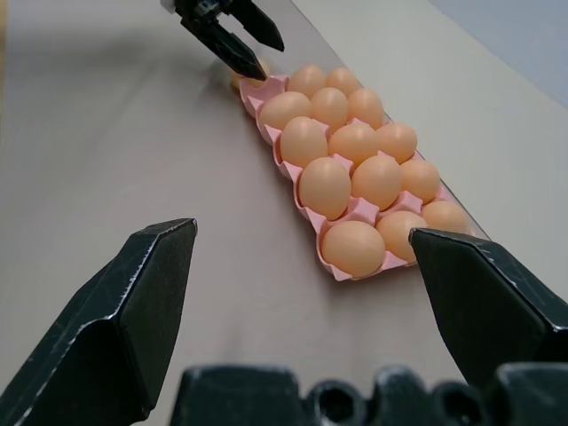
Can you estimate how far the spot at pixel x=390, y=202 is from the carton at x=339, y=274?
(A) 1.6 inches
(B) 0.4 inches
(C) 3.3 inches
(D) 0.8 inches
(C)
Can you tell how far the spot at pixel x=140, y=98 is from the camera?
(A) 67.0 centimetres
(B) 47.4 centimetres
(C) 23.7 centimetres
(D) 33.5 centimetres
(D)
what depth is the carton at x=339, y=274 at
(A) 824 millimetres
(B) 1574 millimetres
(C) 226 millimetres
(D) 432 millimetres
(C)
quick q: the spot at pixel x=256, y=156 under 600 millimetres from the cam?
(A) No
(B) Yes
(B)
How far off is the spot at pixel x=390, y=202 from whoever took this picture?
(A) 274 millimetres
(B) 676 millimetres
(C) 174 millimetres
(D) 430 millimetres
(A)
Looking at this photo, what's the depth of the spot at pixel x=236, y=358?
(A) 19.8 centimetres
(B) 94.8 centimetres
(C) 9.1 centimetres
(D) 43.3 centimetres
(A)
